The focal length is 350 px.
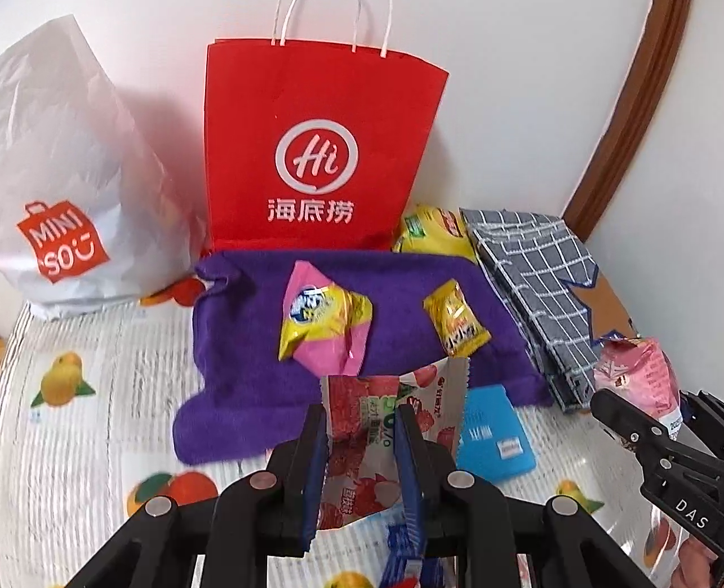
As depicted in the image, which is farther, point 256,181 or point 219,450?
point 256,181

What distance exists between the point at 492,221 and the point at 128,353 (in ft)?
1.743

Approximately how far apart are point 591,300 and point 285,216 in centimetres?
48.2

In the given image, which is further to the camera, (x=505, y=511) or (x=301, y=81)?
(x=301, y=81)

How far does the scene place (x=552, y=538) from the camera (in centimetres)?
5.0

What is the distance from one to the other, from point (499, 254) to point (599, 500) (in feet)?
1.110

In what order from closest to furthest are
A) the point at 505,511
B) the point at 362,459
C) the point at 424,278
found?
the point at 505,511
the point at 362,459
the point at 424,278

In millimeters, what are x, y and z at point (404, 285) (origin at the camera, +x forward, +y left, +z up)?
(438, -54, 11)

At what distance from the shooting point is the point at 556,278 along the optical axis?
1.636 feet

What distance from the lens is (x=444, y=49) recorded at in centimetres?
36.4

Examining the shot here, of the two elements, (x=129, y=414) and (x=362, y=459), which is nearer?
(x=362, y=459)

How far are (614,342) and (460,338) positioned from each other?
0.209 metres

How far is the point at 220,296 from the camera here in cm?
32.6

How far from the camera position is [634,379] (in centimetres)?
14.1

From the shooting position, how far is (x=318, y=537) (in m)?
0.216

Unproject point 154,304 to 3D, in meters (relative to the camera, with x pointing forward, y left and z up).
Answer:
(0.343, 0.235, -0.008)

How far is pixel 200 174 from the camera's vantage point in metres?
0.392

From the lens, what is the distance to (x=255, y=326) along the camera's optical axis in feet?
1.141

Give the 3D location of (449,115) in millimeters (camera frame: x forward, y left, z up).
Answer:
(445, -126, 261)

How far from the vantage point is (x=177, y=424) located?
0.778ft

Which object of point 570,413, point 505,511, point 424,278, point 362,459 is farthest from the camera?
point 424,278

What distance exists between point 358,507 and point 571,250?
0.567 m

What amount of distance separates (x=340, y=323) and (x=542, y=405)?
0.835 feet
